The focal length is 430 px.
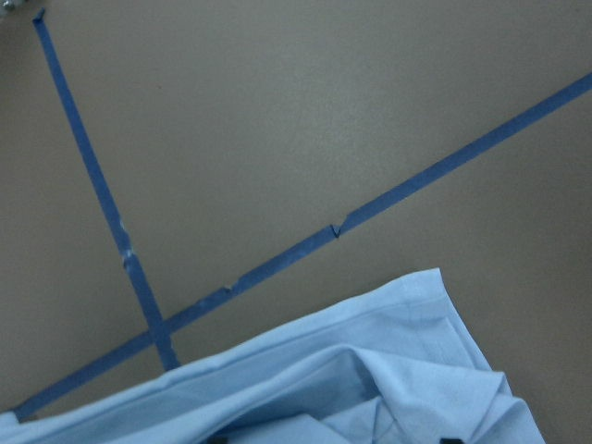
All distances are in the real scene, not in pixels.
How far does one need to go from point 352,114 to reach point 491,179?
10.3cm

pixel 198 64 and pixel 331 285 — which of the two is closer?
pixel 331 285

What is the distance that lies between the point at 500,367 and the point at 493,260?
59 millimetres

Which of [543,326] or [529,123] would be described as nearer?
[543,326]

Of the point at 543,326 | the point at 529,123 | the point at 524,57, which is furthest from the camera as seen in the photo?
the point at 524,57

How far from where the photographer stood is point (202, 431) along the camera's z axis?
22.4cm

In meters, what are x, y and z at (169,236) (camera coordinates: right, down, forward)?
(-0.086, 0.011, 0.288)

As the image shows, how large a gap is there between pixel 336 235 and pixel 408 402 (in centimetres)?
10.2

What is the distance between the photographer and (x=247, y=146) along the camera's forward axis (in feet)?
1.010

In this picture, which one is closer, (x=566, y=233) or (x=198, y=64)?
(x=566, y=233)

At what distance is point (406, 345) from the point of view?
0.764 ft

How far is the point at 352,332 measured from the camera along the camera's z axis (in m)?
0.241

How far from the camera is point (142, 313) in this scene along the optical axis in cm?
26.8

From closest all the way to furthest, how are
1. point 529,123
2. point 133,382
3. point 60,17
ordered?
point 133,382, point 529,123, point 60,17

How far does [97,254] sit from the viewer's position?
0.291 metres

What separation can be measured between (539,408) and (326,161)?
0.608ft

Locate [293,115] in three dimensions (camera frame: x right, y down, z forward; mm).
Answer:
(-3, -77, 313)

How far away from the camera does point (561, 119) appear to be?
10.82 inches

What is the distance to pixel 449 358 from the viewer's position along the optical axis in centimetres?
22.7

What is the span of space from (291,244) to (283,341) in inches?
2.37

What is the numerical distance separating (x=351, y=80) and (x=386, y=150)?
67 millimetres

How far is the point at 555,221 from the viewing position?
24.9cm

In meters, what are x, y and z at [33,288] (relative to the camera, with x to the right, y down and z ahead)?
(-0.178, 0.046, 0.288)
